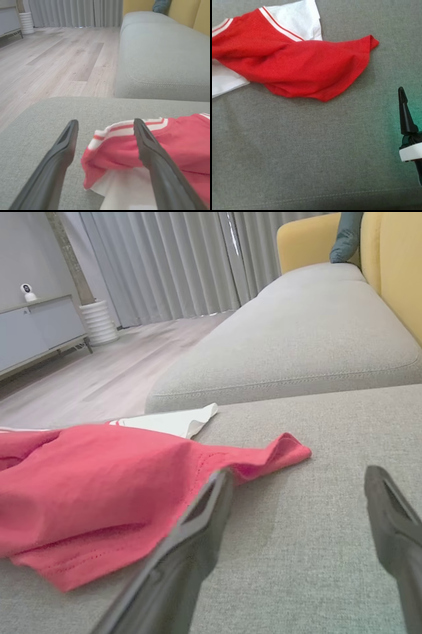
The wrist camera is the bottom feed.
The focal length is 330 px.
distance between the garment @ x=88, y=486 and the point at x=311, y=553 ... 5.4 inches
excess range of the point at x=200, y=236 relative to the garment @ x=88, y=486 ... 132.8 inches
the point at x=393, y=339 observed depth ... 22.6 inches
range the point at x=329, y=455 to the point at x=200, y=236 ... 152.1 inches
